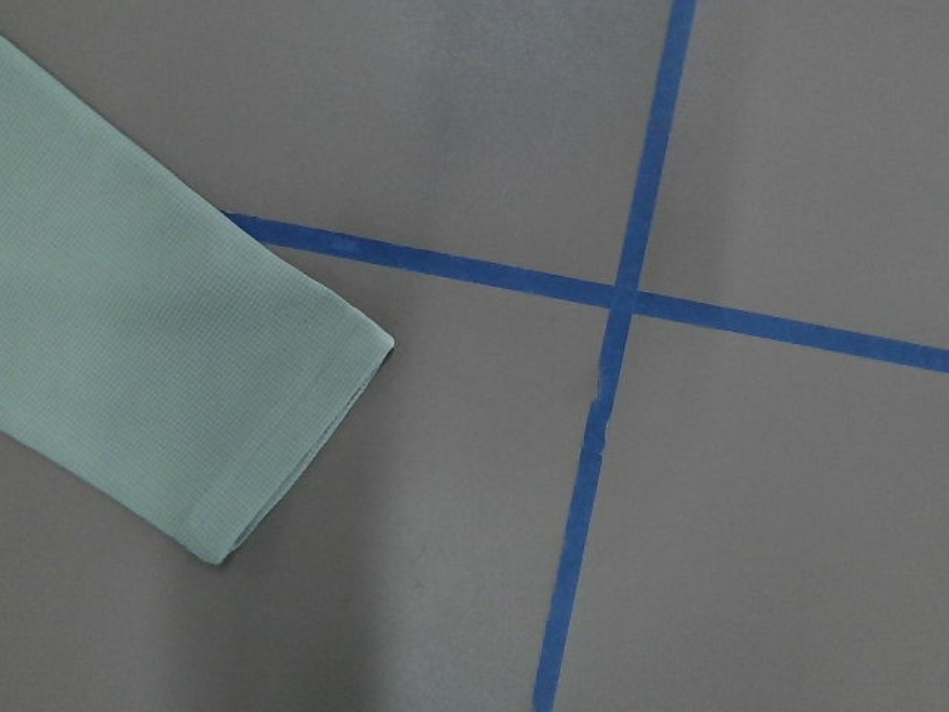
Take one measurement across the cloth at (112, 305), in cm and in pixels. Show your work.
Physical size: about 12.9 cm
Edge pixels: (12, 435), (197, 195)
Size in the image = sqrt((197 - 12)^2 + (435 - 195)^2) = 303 px
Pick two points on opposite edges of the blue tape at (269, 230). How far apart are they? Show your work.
Physical size: about 16.2 cm
Edge pixels: (239, 225), (611, 297)
Size in the image = sqrt((611 - 239)^2 + (297 - 225)^2) = 379 px
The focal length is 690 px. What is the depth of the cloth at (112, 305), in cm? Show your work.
Depth = focal length * physical size / size in the image = 690 * 12.9 / 303 = 29.4 cm
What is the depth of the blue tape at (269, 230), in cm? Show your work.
Depth = focal length * physical size / size in the image = 690 * 16.2 / 379 = 29.5 cm
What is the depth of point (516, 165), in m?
0.291
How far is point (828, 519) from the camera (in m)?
0.306
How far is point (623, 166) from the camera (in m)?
0.292
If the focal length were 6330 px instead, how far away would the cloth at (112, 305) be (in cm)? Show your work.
Depth = focal length * physical size / size in the image = 6330 * 12.9 / 303 = 269.5 cm
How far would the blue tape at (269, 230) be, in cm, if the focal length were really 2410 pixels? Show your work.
Depth = focal length * physical size / size in the image = 2410 * 16.2 / 379 = 103.0 cm
